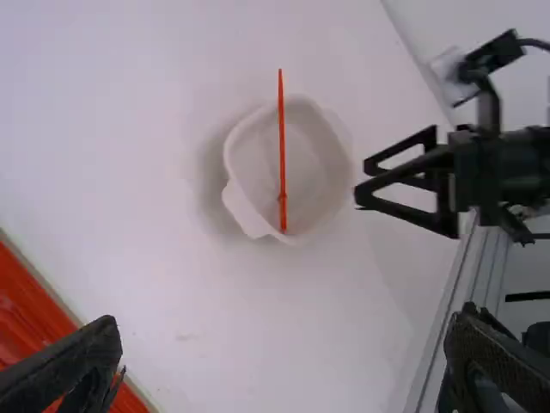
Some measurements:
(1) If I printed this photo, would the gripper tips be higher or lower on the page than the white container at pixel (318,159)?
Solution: lower
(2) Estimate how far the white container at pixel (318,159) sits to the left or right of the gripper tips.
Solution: 1.9 inches right
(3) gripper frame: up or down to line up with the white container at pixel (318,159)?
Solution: down
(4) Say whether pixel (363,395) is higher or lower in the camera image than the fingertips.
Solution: lower
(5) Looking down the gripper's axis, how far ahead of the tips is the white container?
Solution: 14.8 inches
